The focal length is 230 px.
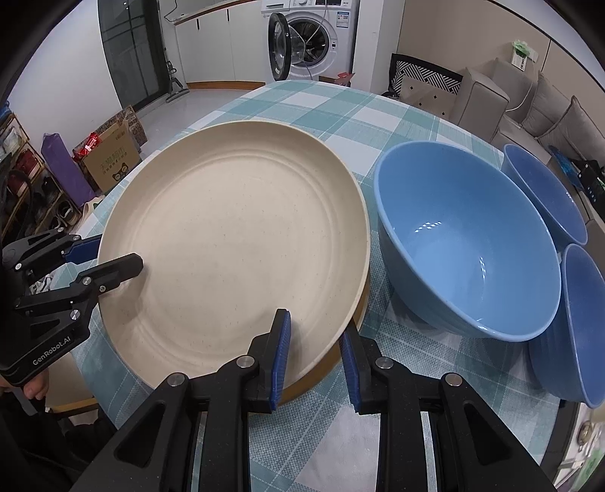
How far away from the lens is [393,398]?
0.189ft

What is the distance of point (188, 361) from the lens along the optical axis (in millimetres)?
120

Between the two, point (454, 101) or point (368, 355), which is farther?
point (454, 101)

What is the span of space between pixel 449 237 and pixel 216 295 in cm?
20.5

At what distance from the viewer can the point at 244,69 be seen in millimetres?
1299

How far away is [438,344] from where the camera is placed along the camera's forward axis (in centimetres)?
16.2

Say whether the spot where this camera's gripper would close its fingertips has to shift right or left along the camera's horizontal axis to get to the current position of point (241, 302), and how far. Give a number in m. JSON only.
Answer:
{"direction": "left", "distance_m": 0.045}

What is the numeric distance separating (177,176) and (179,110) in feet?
6.461

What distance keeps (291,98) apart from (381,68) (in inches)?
46.99

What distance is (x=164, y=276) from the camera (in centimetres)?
14.2

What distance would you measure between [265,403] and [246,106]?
46.9cm

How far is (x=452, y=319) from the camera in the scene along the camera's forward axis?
3.82 inches

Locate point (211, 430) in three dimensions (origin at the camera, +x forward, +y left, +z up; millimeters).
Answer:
(44, 27, -44)

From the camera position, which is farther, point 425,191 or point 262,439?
point 425,191

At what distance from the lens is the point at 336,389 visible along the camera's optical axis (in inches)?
5.75

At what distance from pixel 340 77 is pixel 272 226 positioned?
3.839 ft

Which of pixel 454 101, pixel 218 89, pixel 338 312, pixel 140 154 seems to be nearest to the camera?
pixel 338 312

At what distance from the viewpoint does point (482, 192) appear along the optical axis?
0.167 meters

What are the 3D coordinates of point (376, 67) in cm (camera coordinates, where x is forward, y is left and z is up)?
(95.4, -36.5, 112.5)

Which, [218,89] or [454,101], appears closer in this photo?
[454,101]

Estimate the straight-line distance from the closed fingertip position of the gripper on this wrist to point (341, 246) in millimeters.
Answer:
48

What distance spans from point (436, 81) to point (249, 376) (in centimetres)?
191.7

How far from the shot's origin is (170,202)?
0.515 feet

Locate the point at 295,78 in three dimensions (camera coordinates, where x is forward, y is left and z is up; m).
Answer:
(1.135, 0.115, 1.174)

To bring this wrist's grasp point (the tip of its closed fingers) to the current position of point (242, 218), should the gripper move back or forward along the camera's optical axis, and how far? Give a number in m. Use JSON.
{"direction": "forward", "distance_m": 0.022}

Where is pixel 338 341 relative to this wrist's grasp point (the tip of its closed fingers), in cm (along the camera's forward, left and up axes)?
(-2.1, -1.1, -0.2)

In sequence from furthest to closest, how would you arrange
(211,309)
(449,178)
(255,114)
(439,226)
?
1. (255,114)
2. (439,226)
3. (449,178)
4. (211,309)
